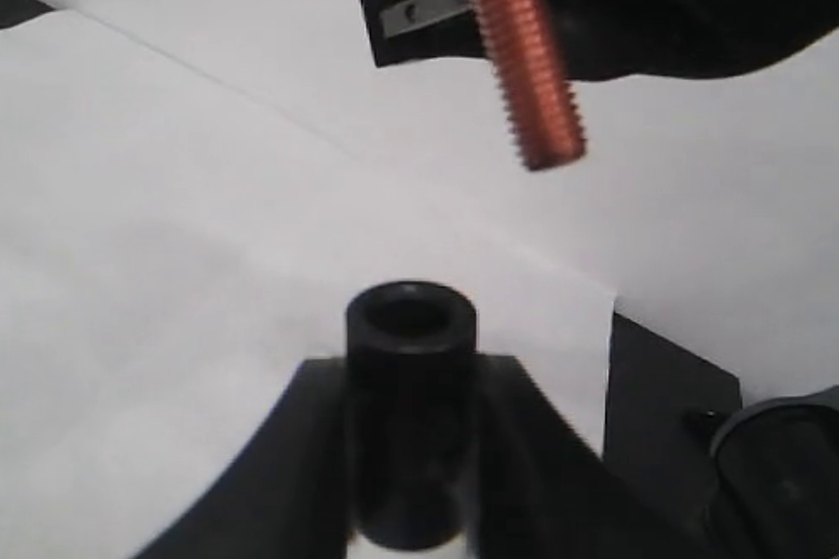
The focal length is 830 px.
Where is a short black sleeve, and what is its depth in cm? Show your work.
Pixel: (412, 410)
Endpoints: (412, 282), (412, 551)
Apparent size = 551 - 282 = 269 px
Physical size ≈ 3.4 cm
Distance = focal length · physical size / apparent size = 830 · 3.4 / 269 = 10.5 cm
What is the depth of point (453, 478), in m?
0.107
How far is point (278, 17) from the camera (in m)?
0.699
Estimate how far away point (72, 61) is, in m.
0.726
